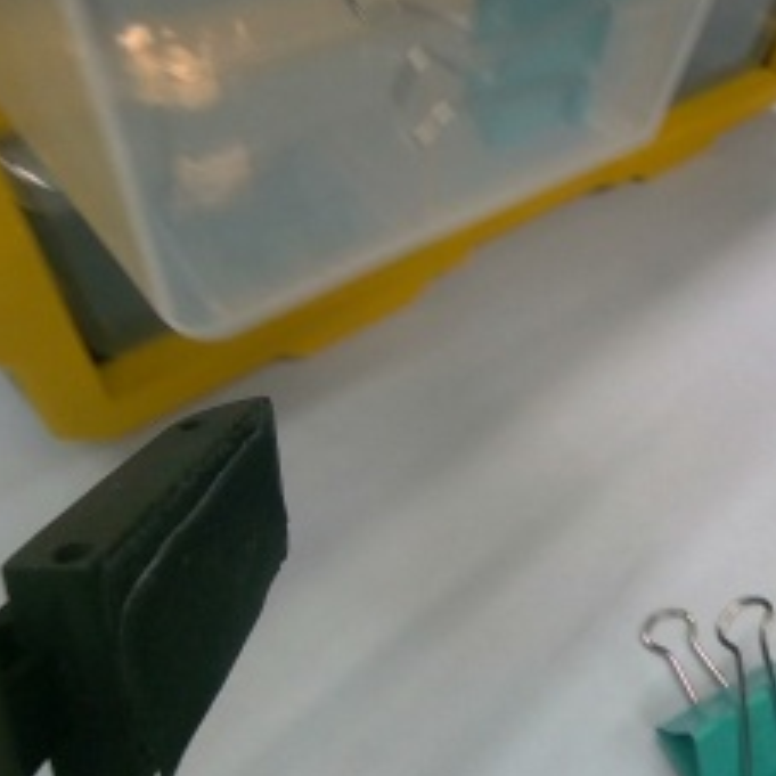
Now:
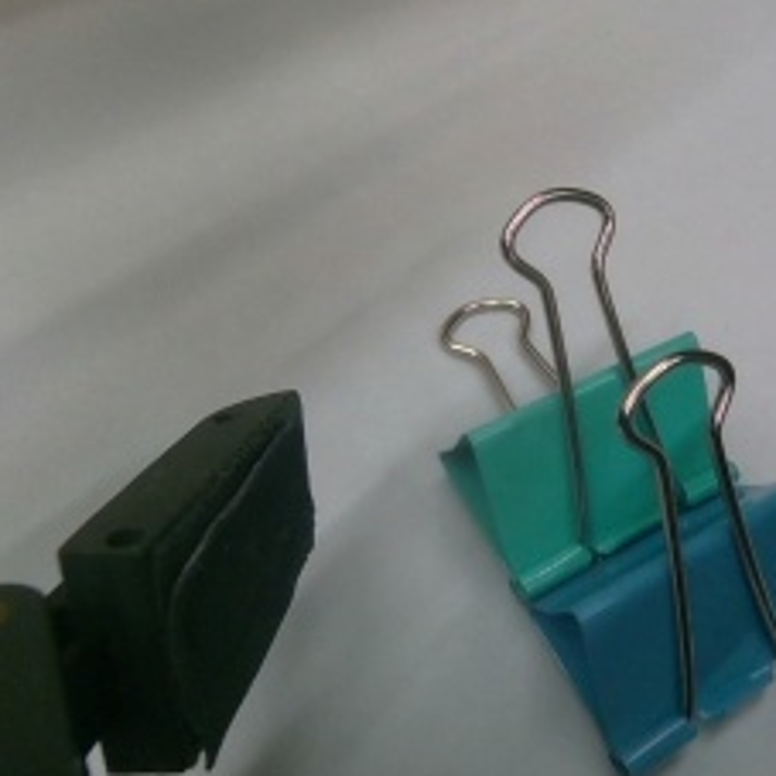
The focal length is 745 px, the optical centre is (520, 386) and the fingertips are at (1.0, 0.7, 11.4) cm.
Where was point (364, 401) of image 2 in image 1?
[599, 681]
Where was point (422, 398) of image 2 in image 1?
[634, 681]
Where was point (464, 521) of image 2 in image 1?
[667, 770]
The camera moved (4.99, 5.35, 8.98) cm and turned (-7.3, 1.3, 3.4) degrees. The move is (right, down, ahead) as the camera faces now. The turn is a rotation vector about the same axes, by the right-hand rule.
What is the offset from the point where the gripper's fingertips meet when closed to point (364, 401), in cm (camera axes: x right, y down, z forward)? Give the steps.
In image 1: (599, 681)
Lens distortion: small
With the camera's turn undone = (599, 681) rotated by (7.3, -1.3, -3.4) degrees = (593, 571)
Shift in x = 593 - 364 = 229 px
Pixels from centre = 593 - 520 = 73 px
Depth = (focal length * move right - pixels from centre * move ahead) / shift = (745 * 4.99 - 73 * 8.98) / 229 = (3717.55 - 655.54) / 229 = 3062.01 / 229 = 13.4 cm
Right of the camera = (x - centre x) * depth / focal length = (364 - 520) * 13.4 / 745 = -2.8 cm
Down from the camera = (y - centre y) * depth / focal length = (401 - 386) * 13.4 / 745 = 0.3 cm
From the fingertips = (right, down, depth) - fingertips = (-2.8, 0.3, 13.4) - (1.0, 0.7, 11.4) = (-3.8, -0.4, 2.0) cm
Would closing now pinch that exact spot? no
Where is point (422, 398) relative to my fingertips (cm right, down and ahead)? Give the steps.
In image 1: (634, 681)
Lens distortion: small
With the camera's turn undone = (634, 681) rotated by (7.3, -1.3, -3.4) degrees = (626, 569)
Shift in x = 626 - 422 = 204 px
Pixels from centre = 626 - 520 = 106 px
Depth = (focal length * move right - pixels from centre * move ahead) / shift = (745 * 4.99 - 106 * 8.98) / 204 = (3717.55 - 951.88) / 204 = 2765.67 / 204 = 13.6 cm
Right of the camera = (x - centre x) * depth / focal length = (422 - 520) * 13.6 / 745 = -1.8 cm
Down from the camera = (y - centre y) * depth / focal length = (398 - 386) * 13.6 / 745 = 0.2 cm
From the fingertips = (right, down, depth) - fingertips = (-1.8, 0.2, 13.6) - (1.0, 0.7, 11.4) = (-2.8, -0.5, 2.2) cm
Would closing now pinch that exact spot? no
